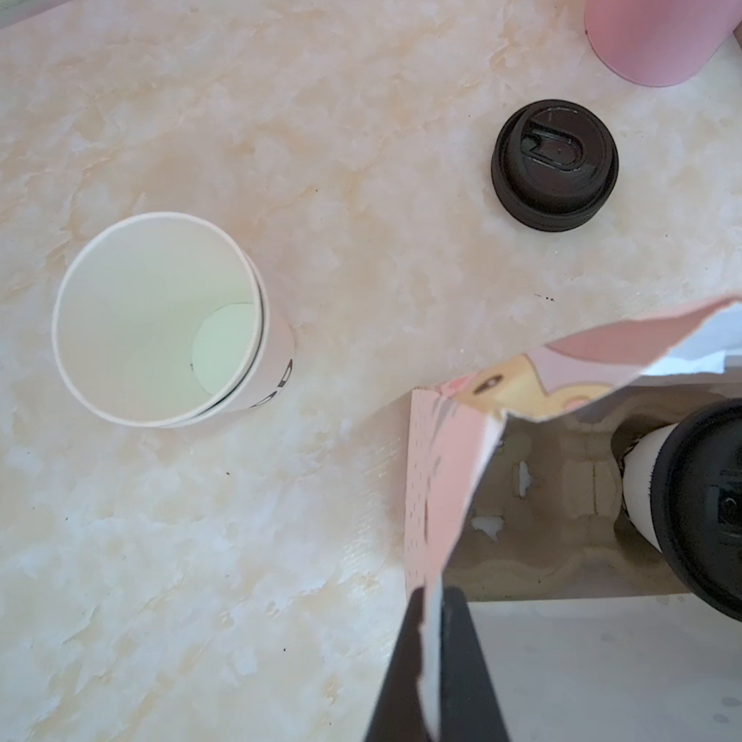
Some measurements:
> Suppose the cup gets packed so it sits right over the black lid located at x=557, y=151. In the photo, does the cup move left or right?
right
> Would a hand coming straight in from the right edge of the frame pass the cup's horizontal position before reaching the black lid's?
no
